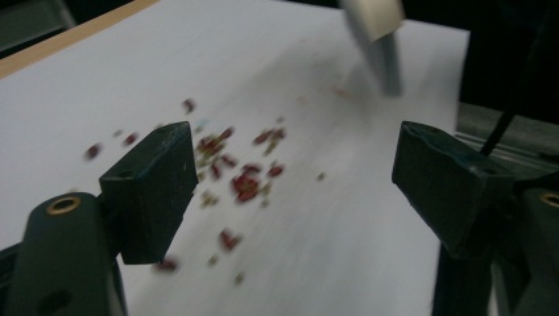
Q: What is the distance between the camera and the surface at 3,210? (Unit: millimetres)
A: about 223 millimetres
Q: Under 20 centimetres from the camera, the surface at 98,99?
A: no
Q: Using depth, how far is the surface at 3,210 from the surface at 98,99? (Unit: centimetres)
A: about 14.4 centimetres
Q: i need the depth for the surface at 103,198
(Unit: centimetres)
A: about 7.3 centimetres
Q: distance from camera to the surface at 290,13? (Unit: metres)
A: about 0.476 metres
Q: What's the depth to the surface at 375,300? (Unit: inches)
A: about 6.9 inches
